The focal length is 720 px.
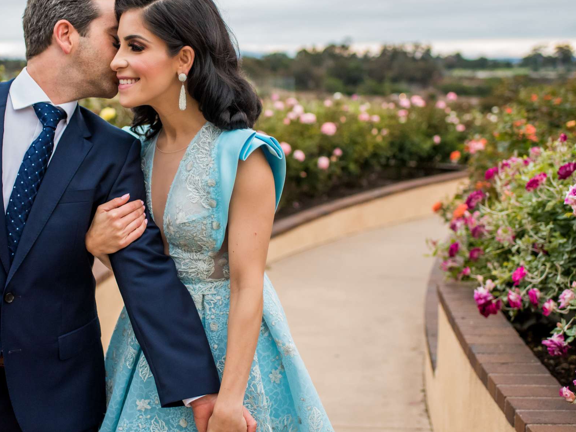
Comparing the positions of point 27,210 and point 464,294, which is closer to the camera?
point 27,210

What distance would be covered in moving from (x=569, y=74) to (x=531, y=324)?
684 centimetres

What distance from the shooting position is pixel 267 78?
14738 mm

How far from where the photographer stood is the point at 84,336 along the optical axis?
1.84m

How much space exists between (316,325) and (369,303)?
0.67 m

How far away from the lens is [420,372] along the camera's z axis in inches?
174

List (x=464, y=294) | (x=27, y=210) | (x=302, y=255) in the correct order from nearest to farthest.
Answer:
(x=27, y=210) < (x=464, y=294) < (x=302, y=255)

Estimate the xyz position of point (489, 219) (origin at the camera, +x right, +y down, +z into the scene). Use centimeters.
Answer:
(101, 2, 369)

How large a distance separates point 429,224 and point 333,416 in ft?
18.3

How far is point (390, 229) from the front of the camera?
8.61 metres

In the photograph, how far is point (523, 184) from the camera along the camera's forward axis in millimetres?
3807

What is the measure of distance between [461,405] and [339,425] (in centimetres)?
79

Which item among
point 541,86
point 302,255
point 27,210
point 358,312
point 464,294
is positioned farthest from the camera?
point 541,86

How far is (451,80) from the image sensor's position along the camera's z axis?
59.1ft

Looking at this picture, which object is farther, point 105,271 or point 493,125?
point 493,125

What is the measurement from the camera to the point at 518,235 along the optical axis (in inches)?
137

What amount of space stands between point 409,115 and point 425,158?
2.21 feet

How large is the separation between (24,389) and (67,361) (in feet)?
0.40

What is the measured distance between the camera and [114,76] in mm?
1872

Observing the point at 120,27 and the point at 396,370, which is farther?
the point at 396,370

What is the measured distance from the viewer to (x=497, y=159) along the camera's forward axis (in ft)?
19.2

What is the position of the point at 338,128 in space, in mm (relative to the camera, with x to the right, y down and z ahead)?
(617, -1069, 8826)

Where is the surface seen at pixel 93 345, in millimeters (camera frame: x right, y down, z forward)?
(-511, 340, 1891)
